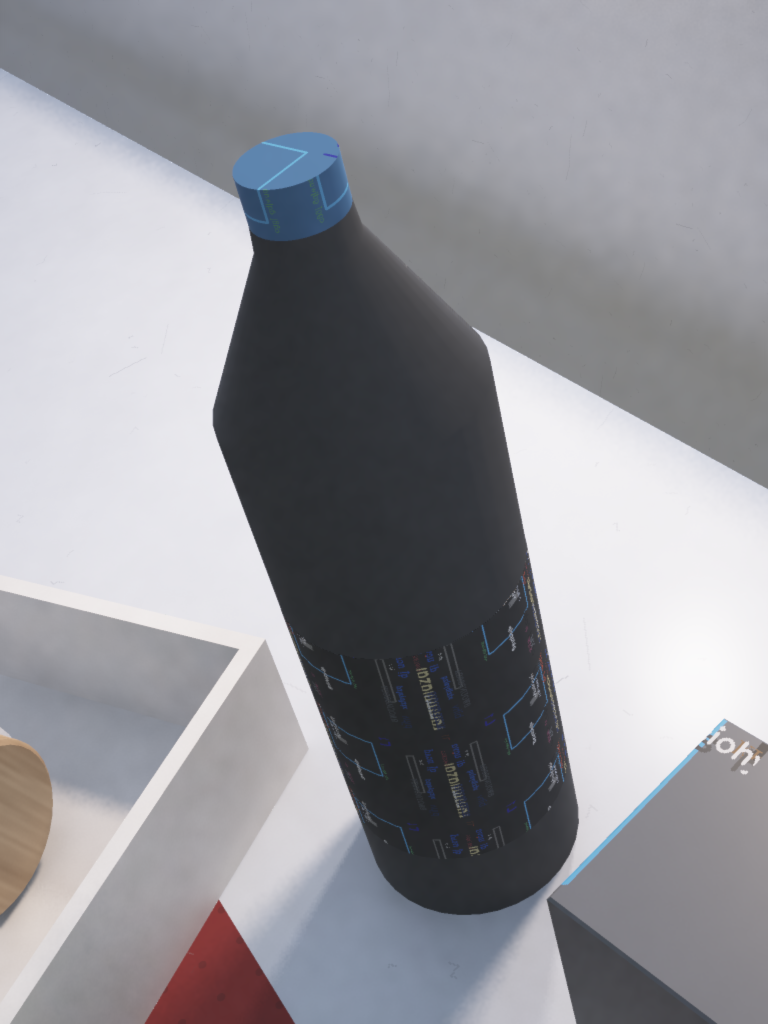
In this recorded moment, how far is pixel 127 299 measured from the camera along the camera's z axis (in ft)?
3.12

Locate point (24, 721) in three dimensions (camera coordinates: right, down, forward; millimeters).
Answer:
(-174, 101, 677)

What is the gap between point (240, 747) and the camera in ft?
1.90

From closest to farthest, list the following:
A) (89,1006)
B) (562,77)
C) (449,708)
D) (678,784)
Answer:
(678,784)
(449,708)
(89,1006)
(562,77)

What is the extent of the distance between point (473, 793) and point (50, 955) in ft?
0.52

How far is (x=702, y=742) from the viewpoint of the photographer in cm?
35.7

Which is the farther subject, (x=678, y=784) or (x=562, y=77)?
(x=562, y=77)

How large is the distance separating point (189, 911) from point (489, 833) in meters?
0.13

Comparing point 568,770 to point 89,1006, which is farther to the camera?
point 568,770

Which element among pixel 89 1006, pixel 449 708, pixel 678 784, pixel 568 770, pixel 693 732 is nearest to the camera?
pixel 678 784

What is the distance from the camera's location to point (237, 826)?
58.8cm

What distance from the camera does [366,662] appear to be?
1.493 feet

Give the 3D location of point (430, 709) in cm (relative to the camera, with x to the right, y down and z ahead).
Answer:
(1.6, 6.6, 46.9)

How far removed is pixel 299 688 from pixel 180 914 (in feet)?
0.44

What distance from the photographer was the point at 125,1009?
53.6 centimetres

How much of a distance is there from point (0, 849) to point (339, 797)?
14.3 centimetres

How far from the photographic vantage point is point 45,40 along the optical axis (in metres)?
1.41

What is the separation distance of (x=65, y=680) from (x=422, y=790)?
0.24m

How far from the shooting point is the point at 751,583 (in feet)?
2.13

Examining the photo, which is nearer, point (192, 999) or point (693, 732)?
point (192, 999)

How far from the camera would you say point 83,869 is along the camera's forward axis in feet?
1.99

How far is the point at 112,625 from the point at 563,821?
21.3 centimetres

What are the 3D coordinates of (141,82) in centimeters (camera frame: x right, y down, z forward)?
(-21.9, -38.8, 126.7)
